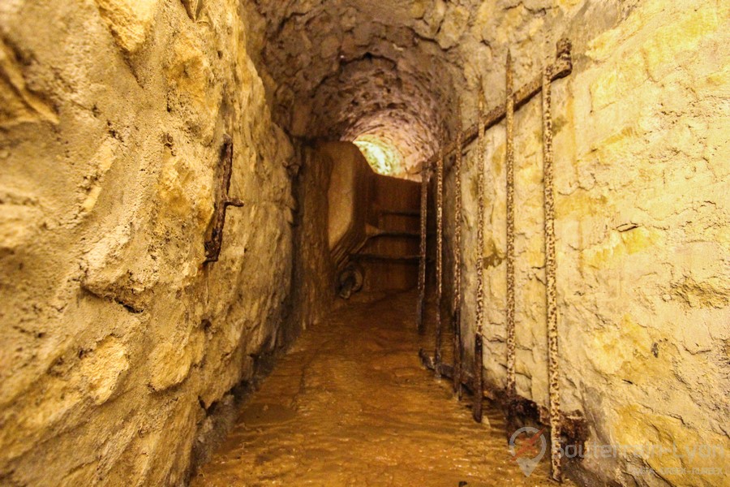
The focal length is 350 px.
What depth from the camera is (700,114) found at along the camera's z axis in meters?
1.13

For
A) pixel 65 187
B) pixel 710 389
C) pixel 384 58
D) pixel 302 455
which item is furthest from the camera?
pixel 384 58

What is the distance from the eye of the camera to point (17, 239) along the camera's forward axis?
591 mm

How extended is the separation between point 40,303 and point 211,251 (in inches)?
29.1

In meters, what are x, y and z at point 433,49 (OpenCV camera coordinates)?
(0.56, -1.60, 2.87)

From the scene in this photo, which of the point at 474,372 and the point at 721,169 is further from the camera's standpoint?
the point at 474,372

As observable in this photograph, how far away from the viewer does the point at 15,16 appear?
57cm

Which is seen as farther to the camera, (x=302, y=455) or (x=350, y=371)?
(x=350, y=371)

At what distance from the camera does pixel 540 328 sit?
69.8 inches

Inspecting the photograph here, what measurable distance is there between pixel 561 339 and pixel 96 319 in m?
1.75

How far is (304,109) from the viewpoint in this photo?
3439 mm

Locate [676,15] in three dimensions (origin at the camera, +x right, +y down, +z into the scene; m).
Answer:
(1.09, -0.80, 1.22)

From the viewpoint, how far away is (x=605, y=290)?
1.43 meters

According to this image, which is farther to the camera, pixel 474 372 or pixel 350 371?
pixel 350 371

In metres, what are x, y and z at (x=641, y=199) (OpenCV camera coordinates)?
(1.03, -0.16, 1.30)

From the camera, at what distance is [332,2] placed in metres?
2.68

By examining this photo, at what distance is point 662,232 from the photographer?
48.5 inches

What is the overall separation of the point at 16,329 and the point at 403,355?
8.81ft

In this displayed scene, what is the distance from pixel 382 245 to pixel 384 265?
0.29 meters

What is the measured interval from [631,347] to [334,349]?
2247 millimetres

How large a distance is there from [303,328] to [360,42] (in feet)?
8.99

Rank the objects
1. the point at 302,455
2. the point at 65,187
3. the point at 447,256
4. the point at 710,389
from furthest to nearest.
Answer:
the point at 447,256, the point at 302,455, the point at 710,389, the point at 65,187

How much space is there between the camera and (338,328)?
3656mm
